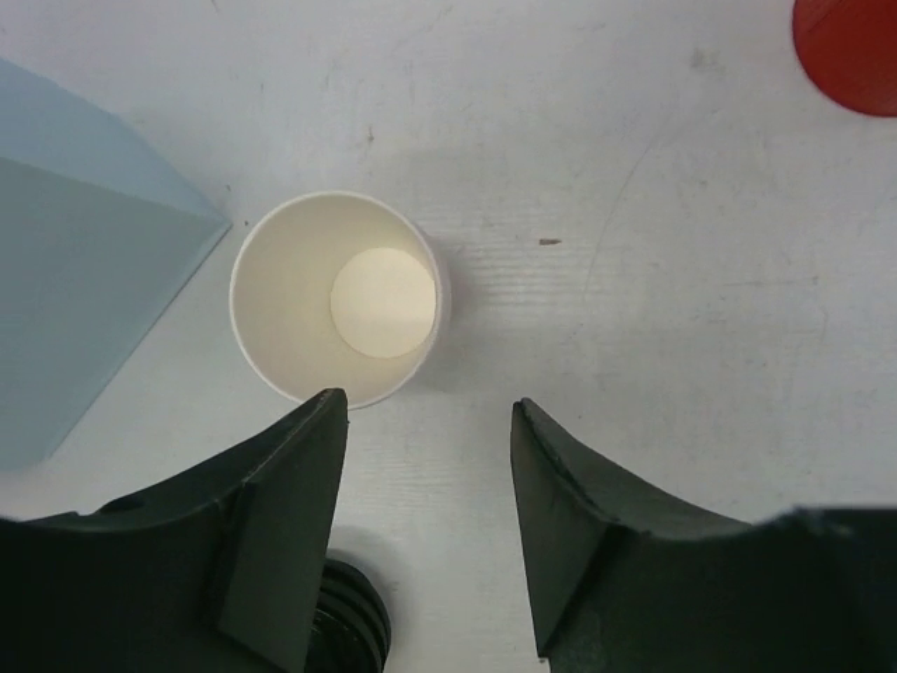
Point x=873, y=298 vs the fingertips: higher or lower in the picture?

Higher

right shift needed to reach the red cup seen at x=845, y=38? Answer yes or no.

Yes

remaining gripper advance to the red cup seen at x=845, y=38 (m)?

0.199

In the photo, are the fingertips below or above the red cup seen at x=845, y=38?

Below

